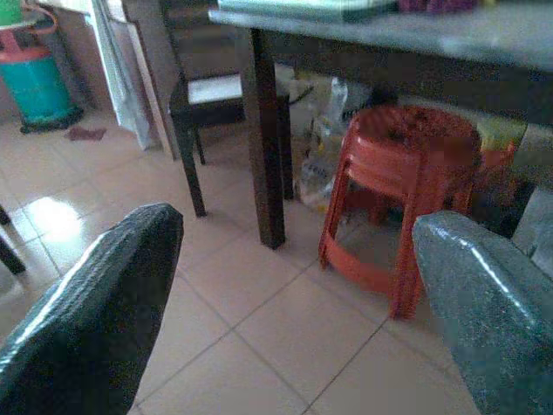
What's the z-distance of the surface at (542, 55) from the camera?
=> 38.9 centimetres.
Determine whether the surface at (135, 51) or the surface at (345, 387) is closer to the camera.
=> The surface at (345, 387).
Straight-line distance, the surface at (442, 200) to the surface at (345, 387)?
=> 48.3 centimetres.
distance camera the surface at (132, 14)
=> 131.1 centimetres.
